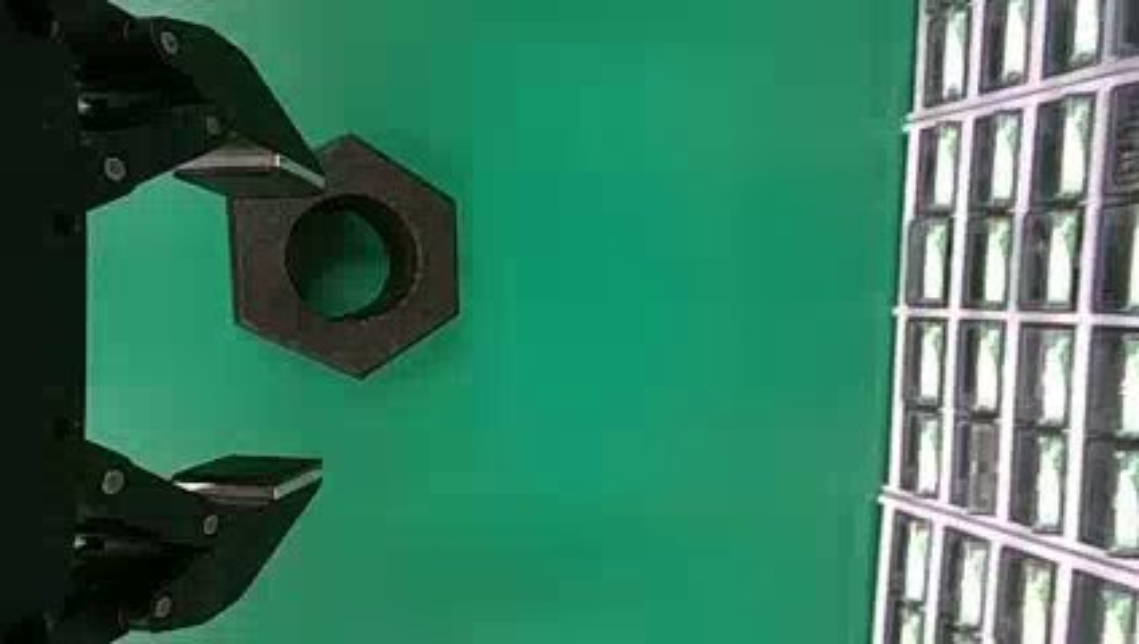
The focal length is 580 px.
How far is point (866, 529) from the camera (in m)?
0.505
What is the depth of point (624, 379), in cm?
36.5
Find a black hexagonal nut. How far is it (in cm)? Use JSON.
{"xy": [377, 189], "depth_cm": 22.6}
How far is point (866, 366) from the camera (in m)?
0.493
